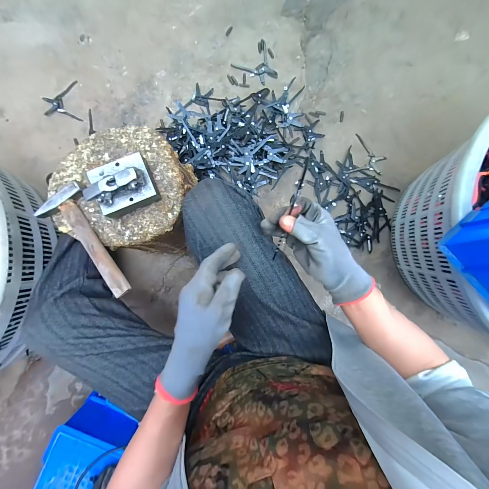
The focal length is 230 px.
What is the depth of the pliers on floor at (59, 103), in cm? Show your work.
Edge pixels: (41, 98), (83, 121)
Physical span ≈ 16.0 cm
Span in the image = √((83 − 41)² + (121 − 98)²) = 48 px
Depth = focal length × physical span ÷ span in the image = 230 × 16.0 ÷ 48 = 76.7 cm
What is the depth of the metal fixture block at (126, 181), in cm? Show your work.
Edge pixels: (84, 199), (150, 172)
Physical span ≈ 12.1 cm
Span in the image = √((150 − 84)² + (199 − 172)²) = 71 px
Depth = focal length × physical span ÷ span in the image = 230 × 12.1 ÷ 71 = 39.2 cm
